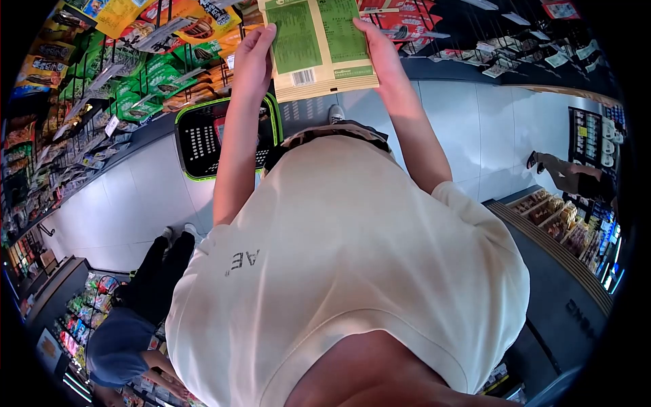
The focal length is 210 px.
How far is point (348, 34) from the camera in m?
0.23

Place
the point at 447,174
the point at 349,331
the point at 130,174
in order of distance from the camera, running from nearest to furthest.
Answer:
the point at 349,331 < the point at 447,174 < the point at 130,174

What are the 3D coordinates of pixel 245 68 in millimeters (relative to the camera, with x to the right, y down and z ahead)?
(-97, -171, 241)

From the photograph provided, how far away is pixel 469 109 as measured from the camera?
47.10 inches

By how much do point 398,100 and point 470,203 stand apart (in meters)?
0.18

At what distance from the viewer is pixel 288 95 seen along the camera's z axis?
279 millimetres

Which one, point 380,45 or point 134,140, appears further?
point 134,140

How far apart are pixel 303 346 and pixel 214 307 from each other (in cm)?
9.1

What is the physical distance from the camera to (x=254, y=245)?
0.19m

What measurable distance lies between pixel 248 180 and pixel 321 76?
0.20 meters

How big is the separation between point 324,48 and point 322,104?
104.0 cm

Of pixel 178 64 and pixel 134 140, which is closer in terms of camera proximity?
pixel 178 64

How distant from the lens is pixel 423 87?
116.5 cm

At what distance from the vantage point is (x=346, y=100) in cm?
121.4

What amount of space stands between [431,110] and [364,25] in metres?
1.41

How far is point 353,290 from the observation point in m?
0.14

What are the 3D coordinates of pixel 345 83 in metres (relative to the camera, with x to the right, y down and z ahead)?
(0.044, -0.153, 0.265)

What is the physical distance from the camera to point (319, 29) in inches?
8.87

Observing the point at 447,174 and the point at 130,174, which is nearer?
the point at 447,174

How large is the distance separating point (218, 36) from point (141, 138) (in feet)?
4.56

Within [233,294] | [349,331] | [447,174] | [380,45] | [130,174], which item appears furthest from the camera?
[130,174]

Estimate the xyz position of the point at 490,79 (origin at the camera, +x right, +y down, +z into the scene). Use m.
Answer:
(1.349, -0.859, 0.985)

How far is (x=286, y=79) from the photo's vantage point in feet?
0.87
